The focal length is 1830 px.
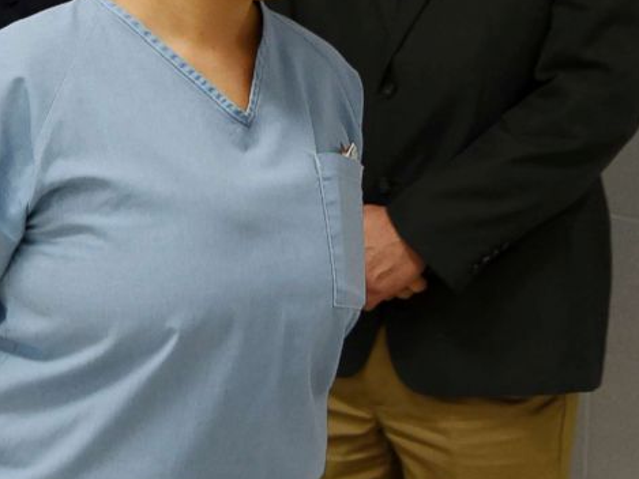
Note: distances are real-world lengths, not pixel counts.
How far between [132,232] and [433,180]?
933 millimetres

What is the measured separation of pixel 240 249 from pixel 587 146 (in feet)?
3.15

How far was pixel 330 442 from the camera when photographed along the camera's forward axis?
8.00 feet

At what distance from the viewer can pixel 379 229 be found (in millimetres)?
2249

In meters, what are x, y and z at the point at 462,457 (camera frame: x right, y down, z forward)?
(0.18, 0.28, 2.35)

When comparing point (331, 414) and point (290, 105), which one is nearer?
point (290, 105)

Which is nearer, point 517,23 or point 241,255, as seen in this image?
point 241,255

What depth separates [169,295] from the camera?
4.41ft

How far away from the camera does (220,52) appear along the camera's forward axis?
1487mm

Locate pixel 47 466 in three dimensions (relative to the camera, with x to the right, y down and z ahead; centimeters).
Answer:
(-21, 17, 138)

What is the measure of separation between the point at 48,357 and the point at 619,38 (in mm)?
1087

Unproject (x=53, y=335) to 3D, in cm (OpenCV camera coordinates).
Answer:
(-20, 7, 137)

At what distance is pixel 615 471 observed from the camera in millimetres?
2708

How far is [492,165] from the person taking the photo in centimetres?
222

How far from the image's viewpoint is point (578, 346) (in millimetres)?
2351

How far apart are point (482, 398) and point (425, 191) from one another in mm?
294

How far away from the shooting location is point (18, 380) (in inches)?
54.8

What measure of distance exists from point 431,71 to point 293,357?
0.96 metres

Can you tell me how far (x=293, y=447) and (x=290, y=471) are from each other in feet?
0.07

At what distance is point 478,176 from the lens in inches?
87.4

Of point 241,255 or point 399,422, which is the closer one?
point 241,255
